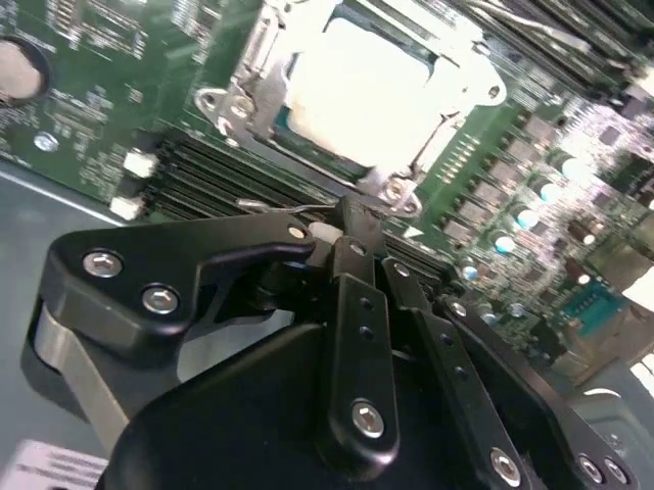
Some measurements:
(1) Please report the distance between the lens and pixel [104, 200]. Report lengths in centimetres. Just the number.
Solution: 17.9
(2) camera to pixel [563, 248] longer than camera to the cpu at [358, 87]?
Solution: Yes
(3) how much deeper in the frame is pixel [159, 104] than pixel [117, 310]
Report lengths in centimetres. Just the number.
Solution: 9.4
